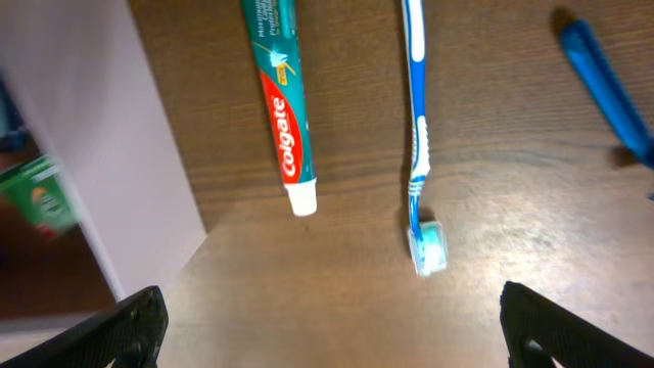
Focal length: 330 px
### If a sheet slid horizontally across the camera's lens and covered the blue-and-white plastic toothbrush at (425, 234) before the teal-and-red toothpaste tube at (289, 98), which side did it come in from, right or left?
right

### Which of the blue-and-white plastic toothbrush at (425, 234) or the teal-and-red toothpaste tube at (289, 98) has the larger y coordinate if y increases downward in the image?
the blue-and-white plastic toothbrush

### Would a gripper moving from the teal-and-red toothpaste tube at (289, 98) to the blue-and-white plastic toothbrush at (425, 234) need to go leftward in the frame?
no

### Using the usual image convention with the origin at the top-left corner, which has a smaller row index: the blue-and-white plastic toothbrush at (425, 234) or the teal-and-red toothpaste tube at (289, 98)?
the teal-and-red toothpaste tube

